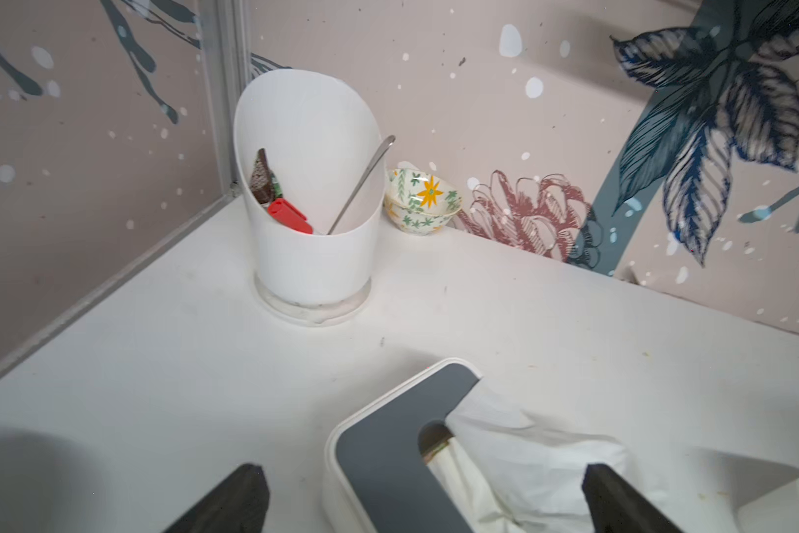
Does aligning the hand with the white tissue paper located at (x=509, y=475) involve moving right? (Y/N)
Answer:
Y
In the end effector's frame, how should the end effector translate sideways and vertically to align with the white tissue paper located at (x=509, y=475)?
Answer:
Right 4.8 cm; down 9.0 cm
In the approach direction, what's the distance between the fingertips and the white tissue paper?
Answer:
About 6.4 cm
